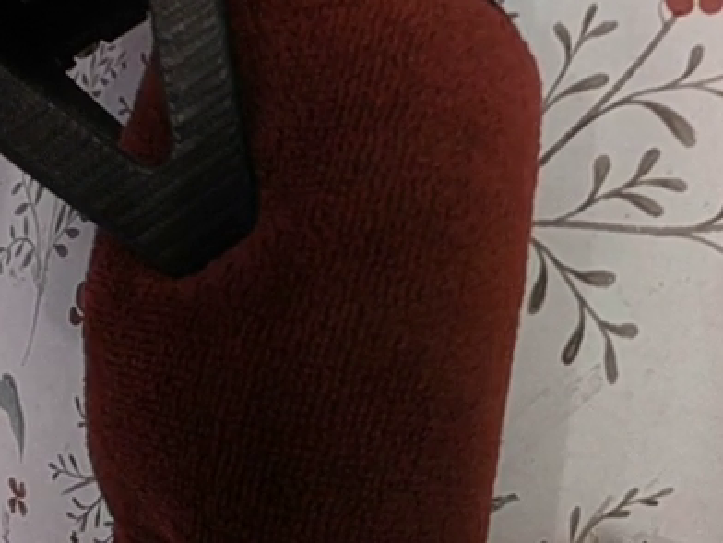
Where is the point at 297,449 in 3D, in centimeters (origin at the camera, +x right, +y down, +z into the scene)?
(-0.8, 2.2, 7.6)

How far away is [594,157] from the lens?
0.353ft

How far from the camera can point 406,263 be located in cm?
7.8

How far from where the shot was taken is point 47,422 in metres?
0.17

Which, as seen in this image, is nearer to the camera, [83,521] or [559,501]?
[559,501]

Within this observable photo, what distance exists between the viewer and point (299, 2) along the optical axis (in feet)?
0.25

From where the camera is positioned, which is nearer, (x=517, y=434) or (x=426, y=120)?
(x=426, y=120)

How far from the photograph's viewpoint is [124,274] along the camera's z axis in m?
0.08

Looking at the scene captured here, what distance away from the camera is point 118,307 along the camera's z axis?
8.2 cm

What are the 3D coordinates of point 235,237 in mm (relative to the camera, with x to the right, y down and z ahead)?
(-16, -4, 81)

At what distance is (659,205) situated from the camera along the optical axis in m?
0.10

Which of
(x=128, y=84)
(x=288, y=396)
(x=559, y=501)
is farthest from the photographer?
(x=128, y=84)

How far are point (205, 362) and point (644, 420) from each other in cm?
7.1

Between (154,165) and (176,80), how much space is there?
1.1 centimetres

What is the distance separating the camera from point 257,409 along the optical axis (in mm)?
76

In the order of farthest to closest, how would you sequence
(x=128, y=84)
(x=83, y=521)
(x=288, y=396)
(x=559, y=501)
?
(x=128, y=84) → (x=83, y=521) → (x=559, y=501) → (x=288, y=396)

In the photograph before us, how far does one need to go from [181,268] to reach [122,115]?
0.365 ft

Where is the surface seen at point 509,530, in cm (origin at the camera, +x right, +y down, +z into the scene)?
(2.6, 4.6, 10.3)

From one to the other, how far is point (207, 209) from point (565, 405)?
0.220ft

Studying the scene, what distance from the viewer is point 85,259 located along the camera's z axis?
16.9 centimetres

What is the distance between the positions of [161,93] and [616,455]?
9.0 centimetres

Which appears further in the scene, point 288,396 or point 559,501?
point 559,501

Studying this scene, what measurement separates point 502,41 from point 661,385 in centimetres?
6.1
